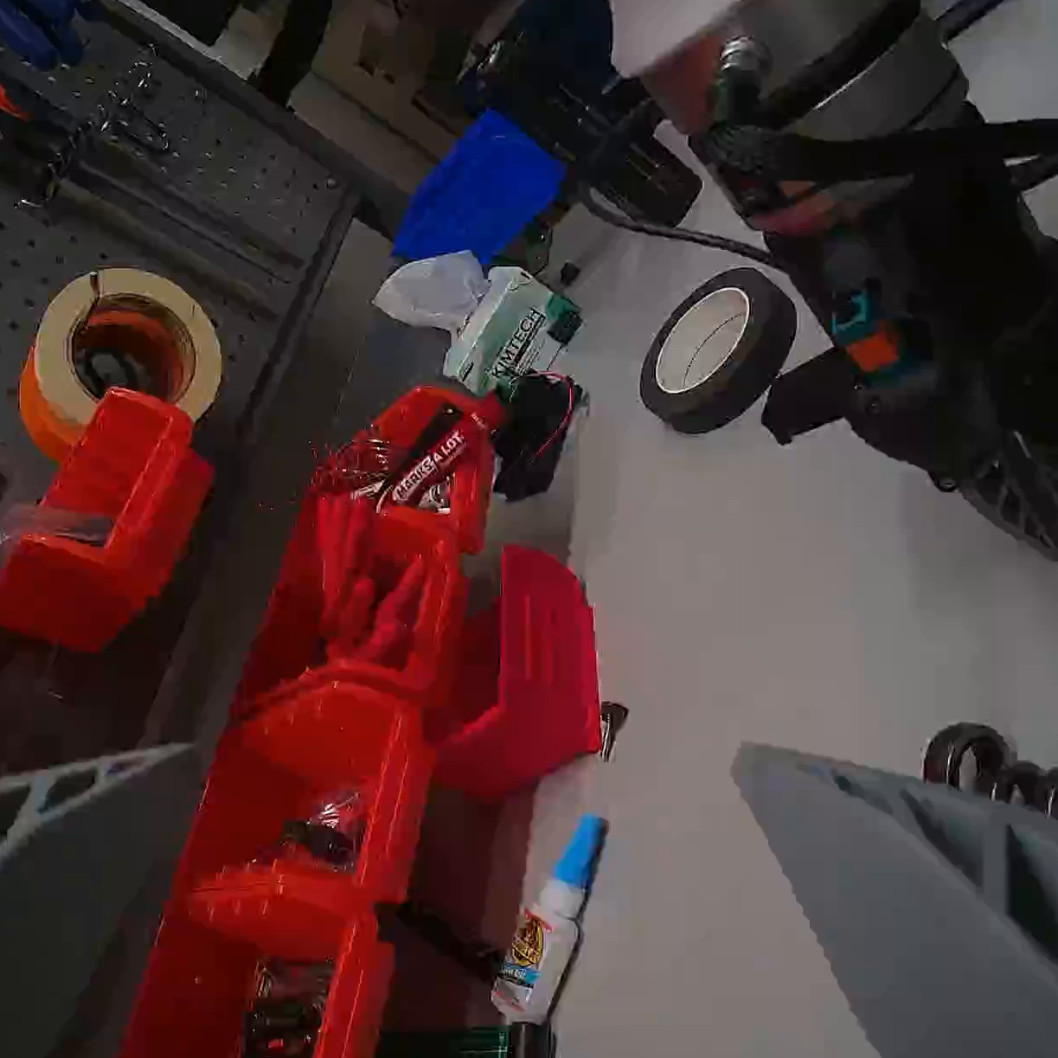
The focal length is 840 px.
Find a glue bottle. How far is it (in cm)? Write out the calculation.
Position in the image: (544, 940)
Edge pixels: (513, 1021), (595, 815)
Span in pixels = sqrt((595 - 513)^2 + (1021 - 815)^2) = 222 px
Physical span: about 10.9 cm
Depth = focal length * physical span / span in pixels = 840 * 10.9 / 222 = 41.2 cm
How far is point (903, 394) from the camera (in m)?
0.203
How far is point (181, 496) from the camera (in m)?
0.452
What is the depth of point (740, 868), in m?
0.359
